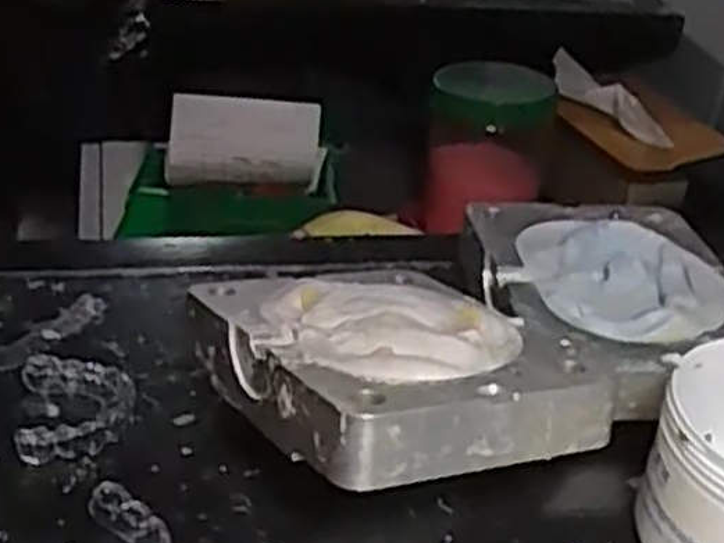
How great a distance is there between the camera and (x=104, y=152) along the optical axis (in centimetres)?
105.2

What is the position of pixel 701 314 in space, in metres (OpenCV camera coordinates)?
(0.141, 0.018, 0.446)

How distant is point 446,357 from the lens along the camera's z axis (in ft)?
1.18

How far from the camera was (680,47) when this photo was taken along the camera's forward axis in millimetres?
1065

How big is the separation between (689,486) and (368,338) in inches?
4.55

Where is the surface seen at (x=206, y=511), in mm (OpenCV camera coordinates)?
(-54, 84, 367)

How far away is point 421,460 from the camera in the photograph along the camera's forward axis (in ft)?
1.07

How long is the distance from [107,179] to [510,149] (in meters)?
0.46

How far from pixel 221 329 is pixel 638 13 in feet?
2.57

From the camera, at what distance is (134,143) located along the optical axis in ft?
3.42

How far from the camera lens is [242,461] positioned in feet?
1.27

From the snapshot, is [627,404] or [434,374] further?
[627,404]

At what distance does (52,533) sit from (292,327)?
0.353 ft

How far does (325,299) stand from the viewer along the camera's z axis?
0.40 m

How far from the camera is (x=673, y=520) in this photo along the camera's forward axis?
0.35 metres

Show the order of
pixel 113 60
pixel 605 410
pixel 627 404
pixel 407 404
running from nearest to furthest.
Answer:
pixel 407 404 < pixel 605 410 < pixel 627 404 < pixel 113 60

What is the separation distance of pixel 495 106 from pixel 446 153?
68 millimetres

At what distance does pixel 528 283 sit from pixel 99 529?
20.8cm

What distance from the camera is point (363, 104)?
1.21 metres

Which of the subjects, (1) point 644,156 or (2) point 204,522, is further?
(1) point 644,156

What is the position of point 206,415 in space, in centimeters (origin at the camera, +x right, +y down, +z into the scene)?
(-6.1, 5.6, 41.2)

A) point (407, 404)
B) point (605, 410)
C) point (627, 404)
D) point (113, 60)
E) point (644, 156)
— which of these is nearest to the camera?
point (407, 404)

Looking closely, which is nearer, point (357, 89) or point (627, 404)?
point (627, 404)
